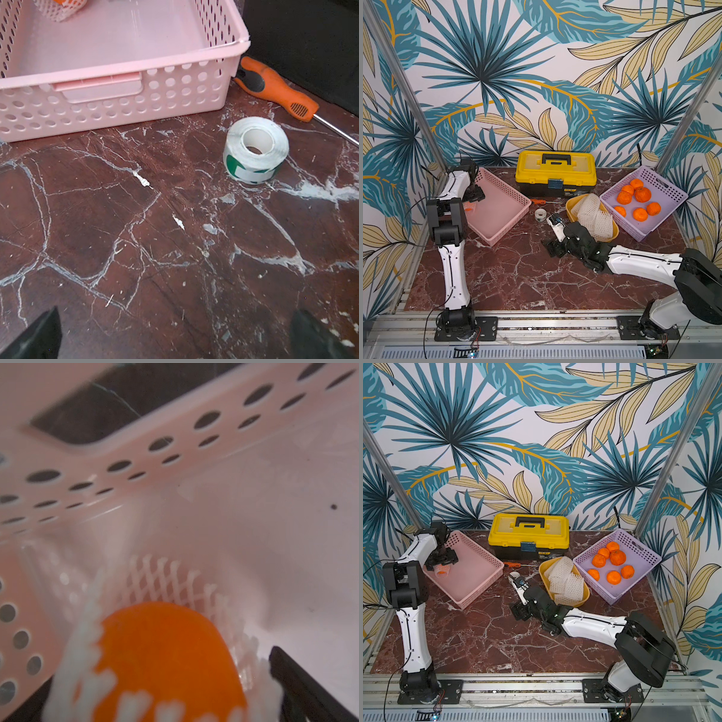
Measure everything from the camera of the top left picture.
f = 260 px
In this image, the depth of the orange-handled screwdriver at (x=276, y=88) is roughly 27.2 cm.
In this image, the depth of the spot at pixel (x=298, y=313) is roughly 9.2 cm.
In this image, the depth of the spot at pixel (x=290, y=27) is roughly 25.8 cm.
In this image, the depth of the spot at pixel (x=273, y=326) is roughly 19.6 cm.
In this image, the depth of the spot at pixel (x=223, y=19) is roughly 25.4 cm.
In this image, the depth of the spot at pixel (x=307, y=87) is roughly 29.1 cm.
